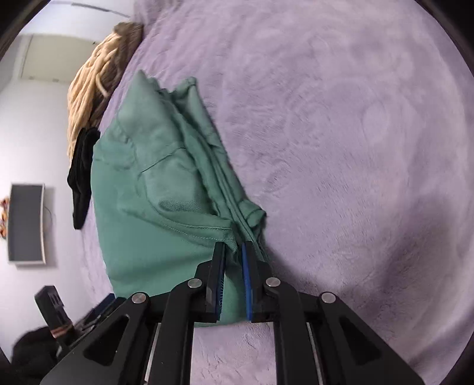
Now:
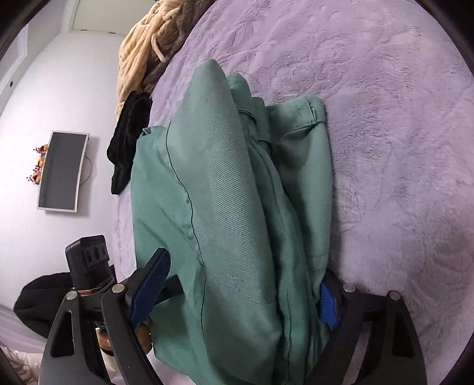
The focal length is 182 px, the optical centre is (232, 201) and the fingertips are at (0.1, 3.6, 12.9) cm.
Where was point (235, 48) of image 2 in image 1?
[155, 71]
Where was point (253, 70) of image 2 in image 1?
[164, 80]
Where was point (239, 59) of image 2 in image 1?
[157, 77]
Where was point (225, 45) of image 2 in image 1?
[149, 71]
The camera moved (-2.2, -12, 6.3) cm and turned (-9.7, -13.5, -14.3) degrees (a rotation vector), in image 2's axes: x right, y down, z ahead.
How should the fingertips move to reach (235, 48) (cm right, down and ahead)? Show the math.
Match in image 1: (155, 71)
Lens distortion: too large to triangulate
Estimated depth ≈ 17.0 cm
Right of the camera ≈ 0.4 cm
Down from the camera ≈ -19.4 cm
Offset = (right, down, depth) - fingertips = (0.4, -19.4, 17.0) - (0.1, 3.6, 12.9) = (0.3, -23.0, 4.1) cm
Is that point where the fingertips would close? no
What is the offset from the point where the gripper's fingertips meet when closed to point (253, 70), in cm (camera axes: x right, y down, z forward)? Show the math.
Match in image 1: (164, 80)
Lens distortion: too large to triangulate
Estimated depth ≈ 14.5 cm
Right of the camera ≈ 2.1 cm
Down from the camera ≈ -13.0 cm
Offset = (right, down, depth) - fingertips = (2.1, -13.0, 14.5) - (0.1, 3.6, 12.9) = (2.0, -16.6, 1.6) cm
Is that point where the fingertips would close? no
